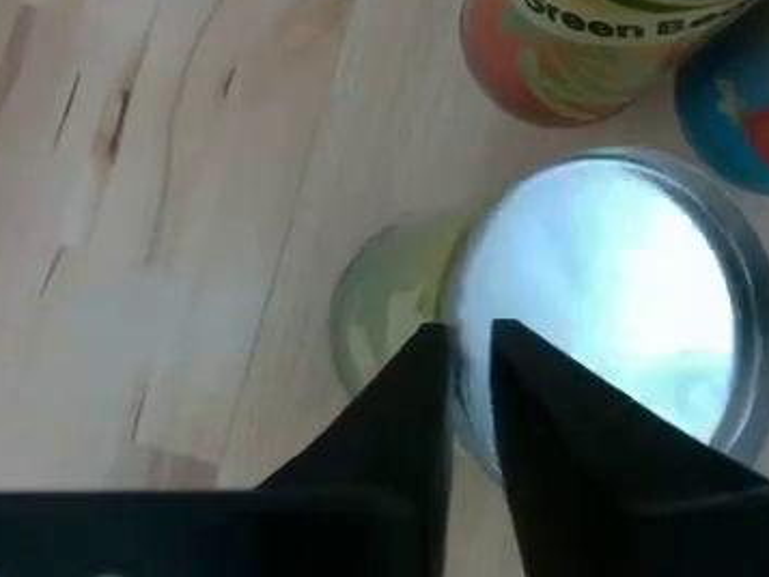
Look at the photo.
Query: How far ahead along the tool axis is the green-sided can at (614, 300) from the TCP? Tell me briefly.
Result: Still 1.0 cm.
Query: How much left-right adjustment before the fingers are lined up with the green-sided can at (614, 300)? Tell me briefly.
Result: Probably 2.5 cm to the right.
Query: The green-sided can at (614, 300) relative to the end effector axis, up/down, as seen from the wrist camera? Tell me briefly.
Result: 0.4 cm up.
